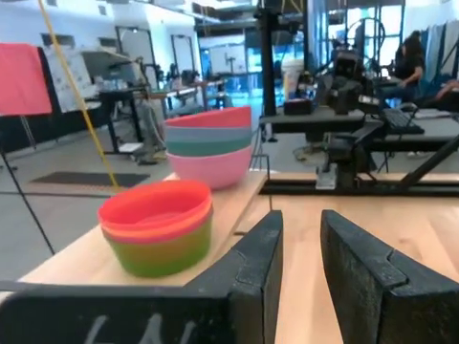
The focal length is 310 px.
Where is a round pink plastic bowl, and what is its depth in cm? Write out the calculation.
Position in the image: (219, 170)
Edges: (175, 173), (248, 165)
Span in the image = sqrt((248 - 175)^2 + (173 - 165)^2) = 73 px
True span ≈ 12.1 cm
Distance = focal length * true span / span in the image = 310 * 12.1 / 73 = 51.4 cm
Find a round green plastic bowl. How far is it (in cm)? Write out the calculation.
Position in the image: (153, 259)
Edges: (118, 257), (209, 241)
Span in the image = sqrt((209 - 118)^2 + (257 - 241)^2) = 92 px
True span ≈ 9.4 cm
Distance = focal length * true span / span in the image = 310 * 9.4 / 92 = 31.7 cm
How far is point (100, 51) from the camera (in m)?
3.904
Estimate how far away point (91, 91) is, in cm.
386.0
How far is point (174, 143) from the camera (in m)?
0.470
